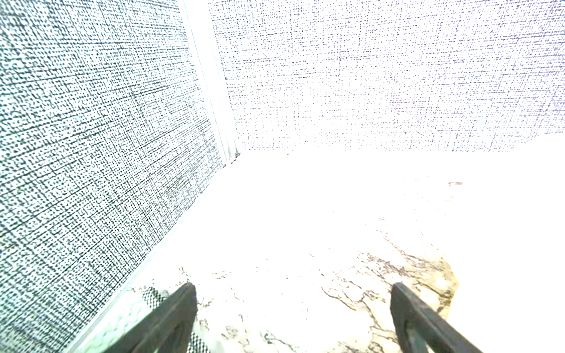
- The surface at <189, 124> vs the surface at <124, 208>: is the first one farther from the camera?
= Yes.
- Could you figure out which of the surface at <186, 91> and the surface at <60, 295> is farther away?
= surface at <186, 91>
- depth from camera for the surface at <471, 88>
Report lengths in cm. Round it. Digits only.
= 39
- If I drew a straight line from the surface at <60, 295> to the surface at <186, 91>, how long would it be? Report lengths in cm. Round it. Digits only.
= 34
